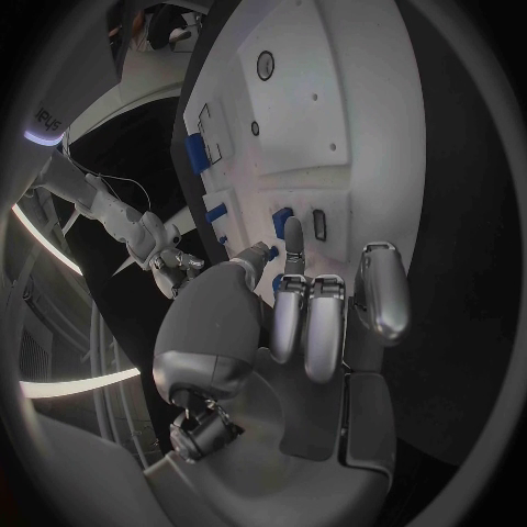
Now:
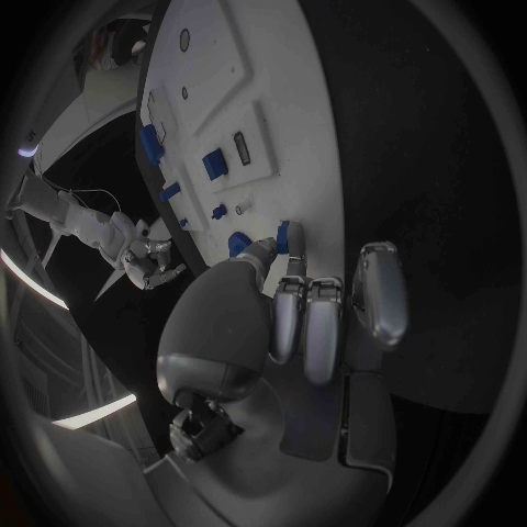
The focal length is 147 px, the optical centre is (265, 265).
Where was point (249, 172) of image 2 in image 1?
[320, 247]
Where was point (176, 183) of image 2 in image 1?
[222, 205]
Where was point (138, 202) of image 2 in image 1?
[165, 190]
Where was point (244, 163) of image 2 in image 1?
[317, 237]
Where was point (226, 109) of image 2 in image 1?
[306, 173]
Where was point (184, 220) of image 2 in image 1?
[224, 237]
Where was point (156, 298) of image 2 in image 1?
hidden
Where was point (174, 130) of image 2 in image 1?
[230, 155]
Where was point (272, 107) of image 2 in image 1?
[360, 204]
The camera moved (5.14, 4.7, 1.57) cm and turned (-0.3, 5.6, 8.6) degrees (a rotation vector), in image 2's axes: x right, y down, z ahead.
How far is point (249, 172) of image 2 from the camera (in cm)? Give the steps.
Match in image 1: (320, 247)
Lens distortion: too large to triangulate
Depth ≈ 12.5 cm
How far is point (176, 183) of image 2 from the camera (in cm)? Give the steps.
Match in image 1: (222, 205)
Lens distortion: too large to triangulate
Depth ≈ 22.3 cm
